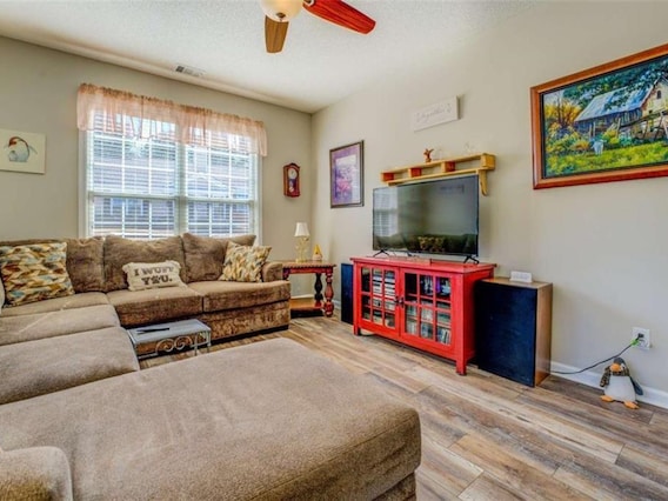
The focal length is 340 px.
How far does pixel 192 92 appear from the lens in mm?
3813

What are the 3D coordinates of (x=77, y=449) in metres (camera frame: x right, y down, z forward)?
(-0.63, 0.49, 0.82)

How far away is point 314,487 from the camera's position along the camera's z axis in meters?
0.79

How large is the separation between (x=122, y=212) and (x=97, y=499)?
3449 mm

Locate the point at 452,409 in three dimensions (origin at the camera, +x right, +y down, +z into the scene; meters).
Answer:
(0.68, 0.92, 1.95)

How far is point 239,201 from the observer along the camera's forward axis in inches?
168

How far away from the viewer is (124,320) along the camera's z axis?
2.58 m

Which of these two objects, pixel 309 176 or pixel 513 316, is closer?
pixel 513 316

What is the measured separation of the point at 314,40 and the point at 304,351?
2641 mm

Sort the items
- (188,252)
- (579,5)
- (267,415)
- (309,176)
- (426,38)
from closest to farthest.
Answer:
(267,415)
(579,5)
(426,38)
(188,252)
(309,176)

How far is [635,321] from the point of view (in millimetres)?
2103

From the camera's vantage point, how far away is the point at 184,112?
372 cm

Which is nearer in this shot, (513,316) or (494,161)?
(513,316)

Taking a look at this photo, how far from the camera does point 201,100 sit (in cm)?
388

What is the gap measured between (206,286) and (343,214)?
74.7 inches

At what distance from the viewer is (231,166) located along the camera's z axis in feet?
13.7

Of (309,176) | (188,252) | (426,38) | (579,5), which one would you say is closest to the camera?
(579,5)

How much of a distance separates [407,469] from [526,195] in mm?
2245

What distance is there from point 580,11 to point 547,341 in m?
2.24

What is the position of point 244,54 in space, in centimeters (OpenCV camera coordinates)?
(-85, -184, 316)

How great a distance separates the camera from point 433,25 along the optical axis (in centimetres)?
270

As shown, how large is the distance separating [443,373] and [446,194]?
1422 mm

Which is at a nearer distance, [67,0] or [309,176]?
[67,0]
